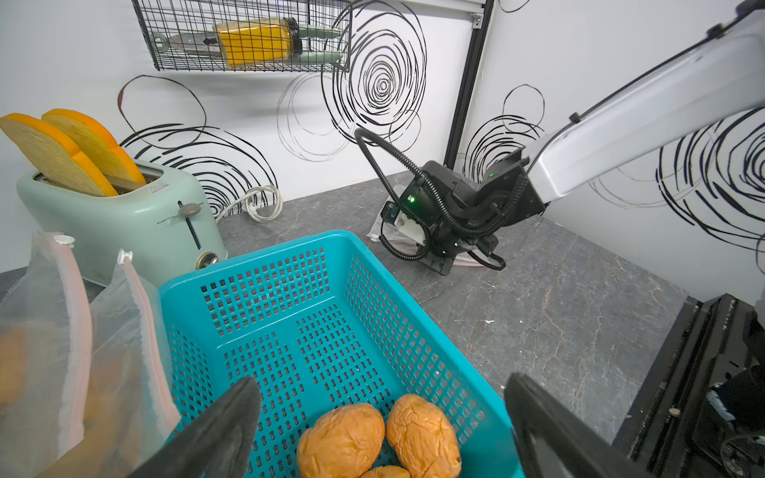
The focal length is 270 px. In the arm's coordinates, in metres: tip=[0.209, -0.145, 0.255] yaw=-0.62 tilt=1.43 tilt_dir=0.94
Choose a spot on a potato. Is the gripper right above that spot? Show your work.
Potato: pixel (420, 432)
Where the gripper would land: below the picture
Error right in the picture ~ 0.061 m
Error up in the picture ~ 0.063 m
Picture right, in the arm's axes = (cos(yaw), sin(yaw)) = (cos(-0.62), sin(-0.62)) = (0.814, -0.581)
Picture up, in the arm's axes = (-sin(yaw), cos(yaw)) = (0.581, 0.814)
Move = error right * picture right + error up * picture up = 0.061 * (0.814, -0.581) + 0.063 * (0.581, 0.814) = (0.086, 0.016) m
New position = tip + move = (0.209, -0.145) + (0.086, 0.016) = (0.295, -0.129) m
Distance to move = sqrt(0.086**2 + 0.016**2) = 0.087 m
Lined up (within 0.02 m)? 0.087 >= 0.02, so no
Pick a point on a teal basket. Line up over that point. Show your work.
Teal basket: pixel (299, 314)
Where the gripper would land: below the picture
Error right in the picture ~ -0.100 m
Error up in the picture ~ 0.232 m
Picture right, in the arm's axes = (cos(yaw), sin(yaw)) = (cos(-0.62), sin(-0.62)) = (0.814, -0.581)
Picture up, in the arm's axes = (-sin(yaw), cos(yaw)) = (0.581, 0.814)
Move = error right * picture right + error up * picture up = -0.100 * (0.814, -0.581) + 0.232 * (0.581, 0.814) = (0.053, 0.247) m
New position = tip + move = (0.209, -0.145) + (0.053, 0.247) = (0.262, 0.102) m
Distance to move = sqrt(0.053**2 + 0.247**2) = 0.253 m
Lined up before moving (within 0.02 m)? 0.253 >= 0.02, so no
